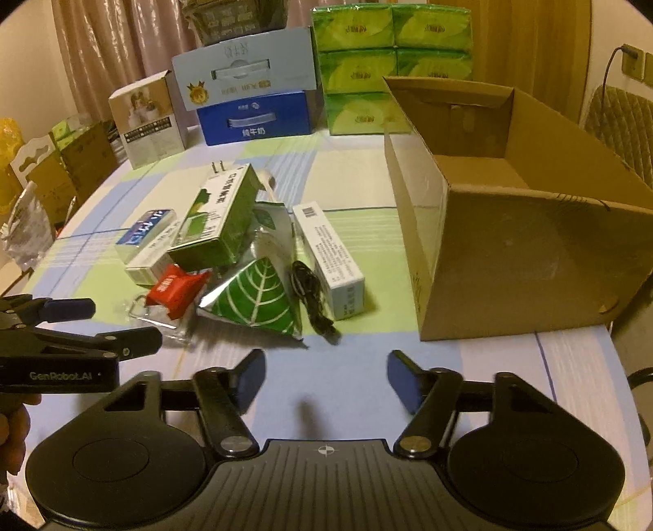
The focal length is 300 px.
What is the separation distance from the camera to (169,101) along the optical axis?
0.477 m

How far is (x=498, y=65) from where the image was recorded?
1.702 feet

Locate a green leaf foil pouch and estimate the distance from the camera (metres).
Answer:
[255,304], 0.228 metres

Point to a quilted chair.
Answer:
(624, 126)

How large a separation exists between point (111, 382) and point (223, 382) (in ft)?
0.286

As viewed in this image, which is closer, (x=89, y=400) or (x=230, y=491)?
(x=230, y=491)

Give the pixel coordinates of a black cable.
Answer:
(310, 294)

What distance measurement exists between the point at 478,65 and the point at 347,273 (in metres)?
0.694

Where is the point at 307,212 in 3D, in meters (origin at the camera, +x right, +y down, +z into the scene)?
(-0.017, -0.067, 0.291)

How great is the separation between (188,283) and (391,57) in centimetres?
45.8

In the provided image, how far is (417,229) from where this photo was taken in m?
0.216

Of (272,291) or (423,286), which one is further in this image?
(272,291)

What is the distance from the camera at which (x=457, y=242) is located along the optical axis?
151 millimetres

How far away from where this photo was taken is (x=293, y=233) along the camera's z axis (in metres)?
0.324

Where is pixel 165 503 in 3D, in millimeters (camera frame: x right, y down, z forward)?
(-27, 37, 36)

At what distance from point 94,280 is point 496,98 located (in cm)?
61.6

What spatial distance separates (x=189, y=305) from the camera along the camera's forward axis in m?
0.236

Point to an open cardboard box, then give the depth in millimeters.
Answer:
(510, 229), 139 millimeters

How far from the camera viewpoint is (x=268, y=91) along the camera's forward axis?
0.471 meters

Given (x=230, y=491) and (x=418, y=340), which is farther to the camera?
(x=418, y=340)

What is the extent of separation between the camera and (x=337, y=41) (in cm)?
38.4
